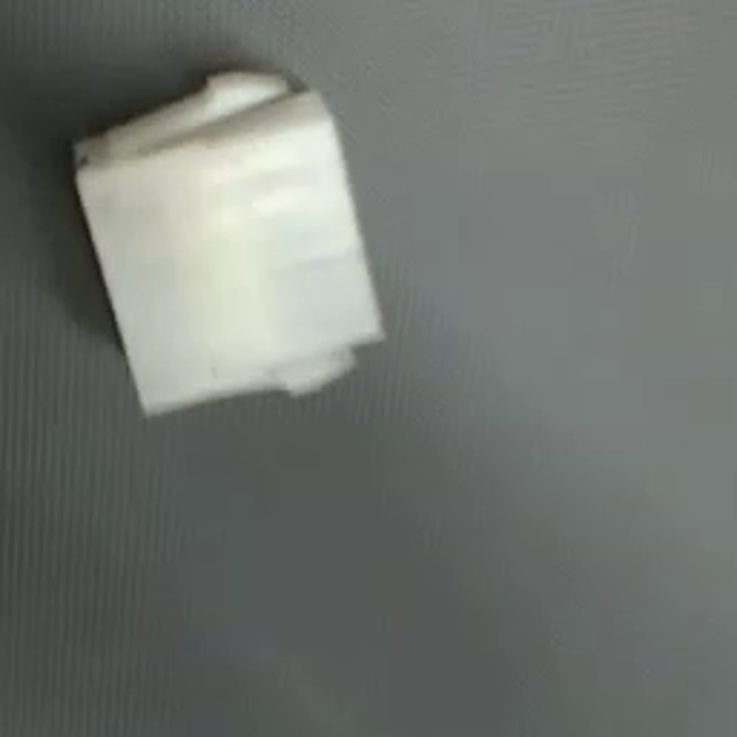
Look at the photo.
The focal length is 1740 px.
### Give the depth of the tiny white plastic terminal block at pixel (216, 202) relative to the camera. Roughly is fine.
Estimated at 17 centimetres.

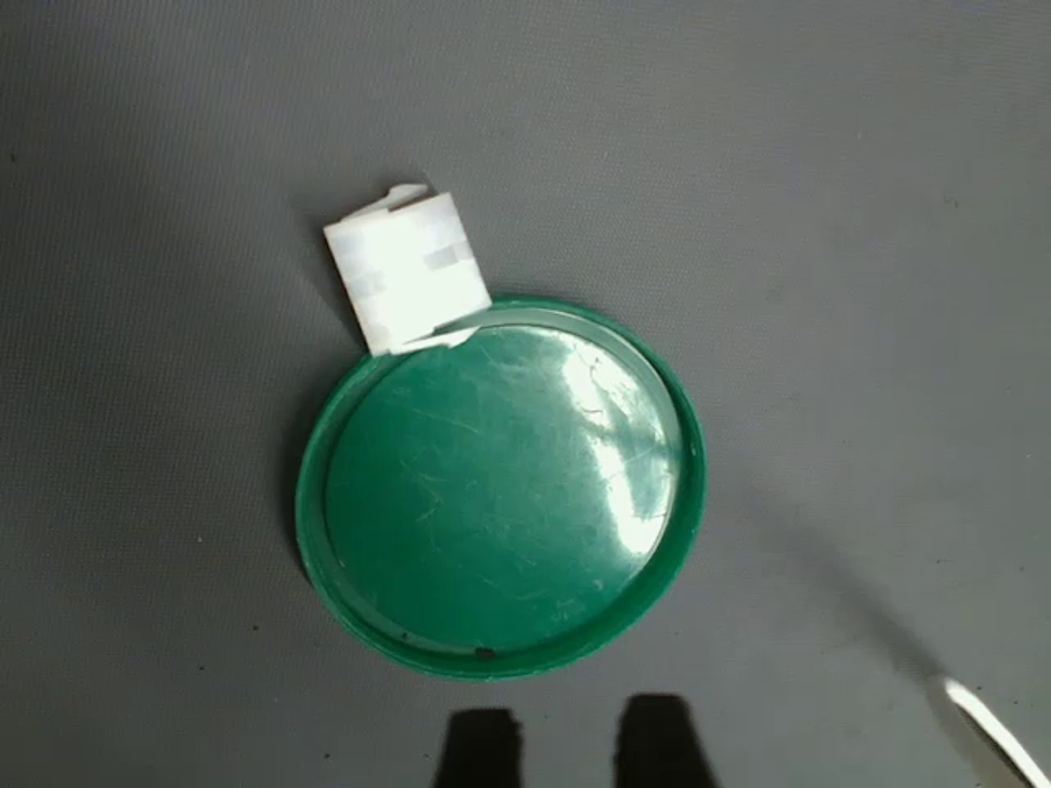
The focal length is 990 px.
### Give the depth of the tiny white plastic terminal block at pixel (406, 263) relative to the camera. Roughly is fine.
Estimated at 18 centimetres.

